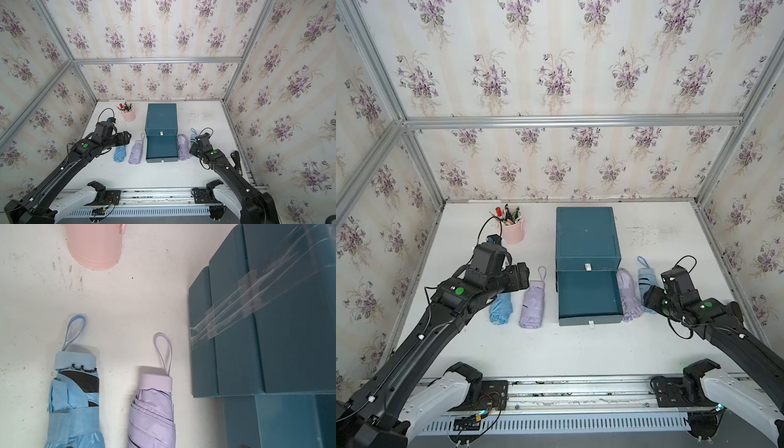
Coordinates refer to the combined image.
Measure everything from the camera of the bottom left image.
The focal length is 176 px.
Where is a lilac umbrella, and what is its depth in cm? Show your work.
Pixel: (150, 440)
Edges: (129, 414), (173, 417)
Size in the image = √((173 - 129)² + (417 - 414)²) = 44 px
Actual size ≈ 6.8 cm
Depth = focal length · actual size / size in the image = 176 · 6.8 / 44 = 27.2 cm
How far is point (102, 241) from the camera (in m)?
0.27
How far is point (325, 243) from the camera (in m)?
0.13
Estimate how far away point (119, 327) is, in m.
0.31
